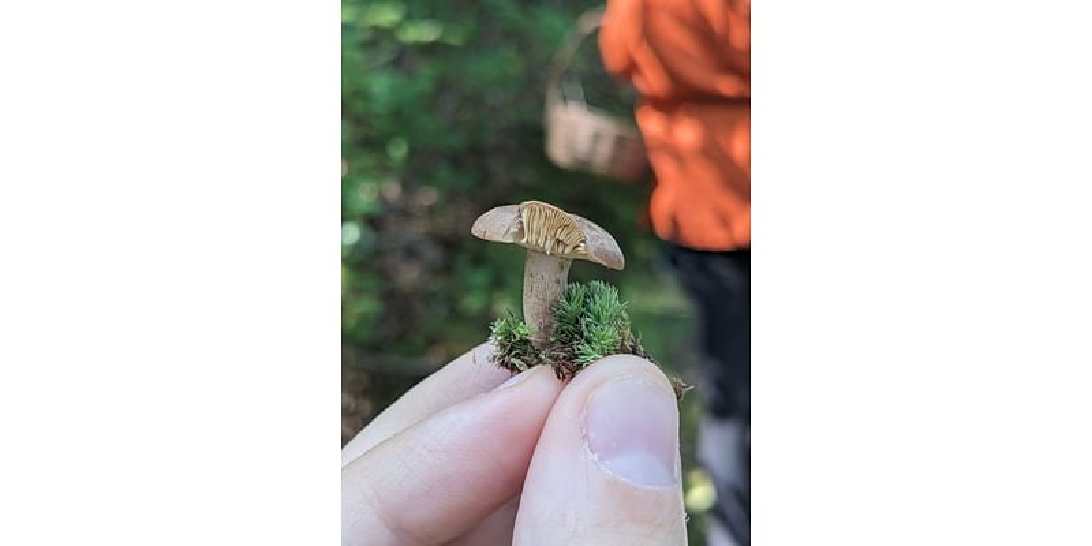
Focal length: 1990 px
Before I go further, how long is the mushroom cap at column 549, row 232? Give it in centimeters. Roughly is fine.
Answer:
Approx. 2 cm.
